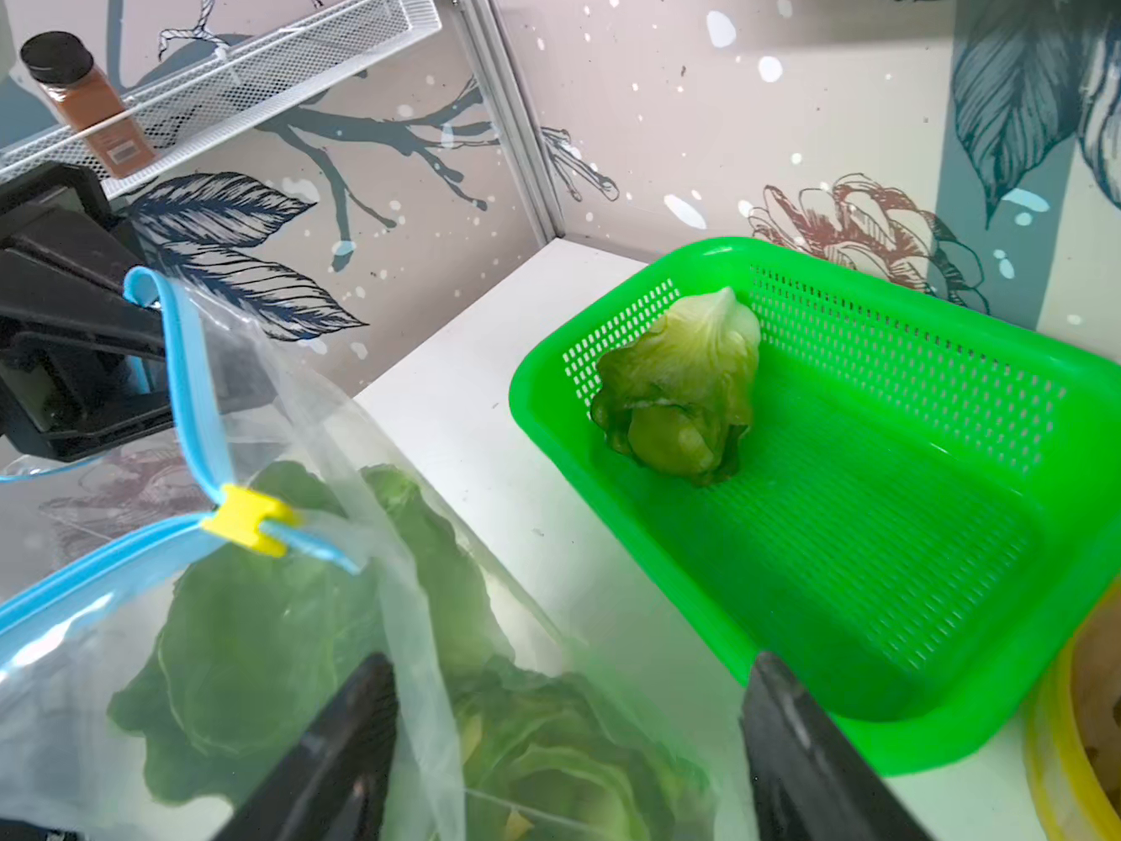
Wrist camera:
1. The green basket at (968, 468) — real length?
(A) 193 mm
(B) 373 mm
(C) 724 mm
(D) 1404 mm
(B) 373 mm
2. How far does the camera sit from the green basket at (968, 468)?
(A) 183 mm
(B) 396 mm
(B) 396 mm
